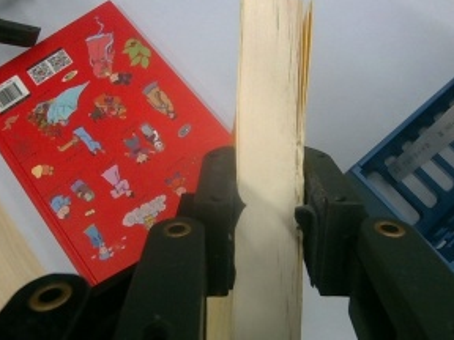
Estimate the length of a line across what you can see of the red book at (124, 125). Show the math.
Physical span ≈ 17.3 cm
Edge pixels: (26, 191), (185, 85)
Apparent span = √((185 − 26)² + (191 − 85)²) = 191 px
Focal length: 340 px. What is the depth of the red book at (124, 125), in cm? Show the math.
Distance from the camera = focal length × physical span ÷ apparent span = 340 × 17.3 ÷ 191 = 30.8 cm
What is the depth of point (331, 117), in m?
0.34
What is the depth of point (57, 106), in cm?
32.9
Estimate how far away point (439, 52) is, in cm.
35.8
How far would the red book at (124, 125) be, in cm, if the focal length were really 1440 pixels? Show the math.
Distance from the camera = focal length × physical span ÷ apparent span = 1440 × 17.3 ÷ 191 = 130.4 cm
